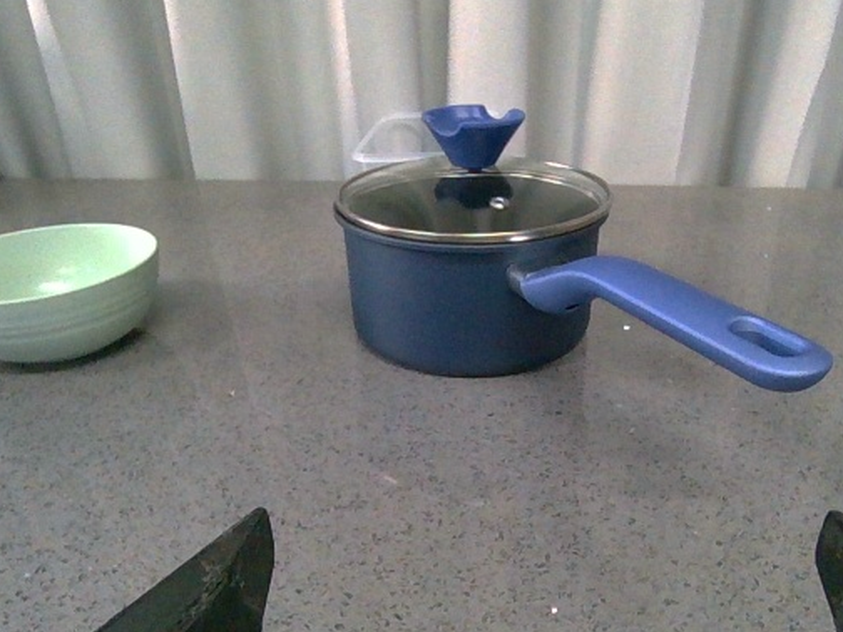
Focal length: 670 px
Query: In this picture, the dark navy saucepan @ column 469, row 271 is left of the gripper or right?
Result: Left.
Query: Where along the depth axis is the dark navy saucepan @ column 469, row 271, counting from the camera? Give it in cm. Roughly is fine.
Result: 35 centimetres.
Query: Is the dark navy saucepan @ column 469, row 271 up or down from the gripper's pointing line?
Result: Down.
